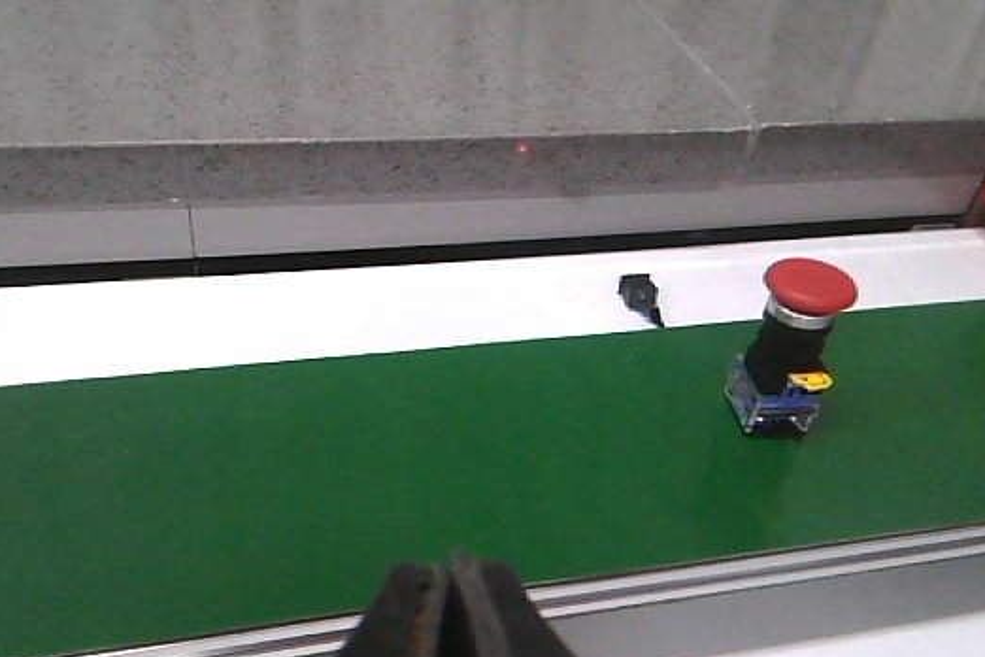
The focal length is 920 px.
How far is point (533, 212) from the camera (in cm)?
63.8
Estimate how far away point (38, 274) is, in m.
0.60
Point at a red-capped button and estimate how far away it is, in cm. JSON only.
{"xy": [812, 287], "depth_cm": 39.2}
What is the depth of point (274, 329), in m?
0.58
